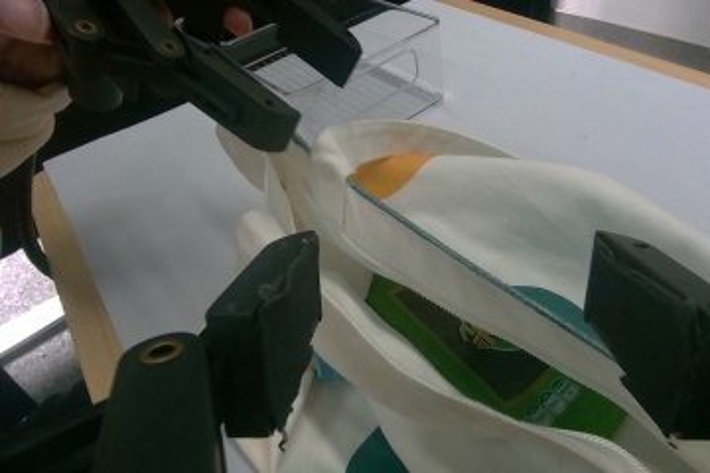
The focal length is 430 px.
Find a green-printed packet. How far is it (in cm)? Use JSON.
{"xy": [482, 371], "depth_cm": 22.0}
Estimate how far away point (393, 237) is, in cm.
16.9
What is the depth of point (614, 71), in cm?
42.5
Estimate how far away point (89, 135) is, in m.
0.46
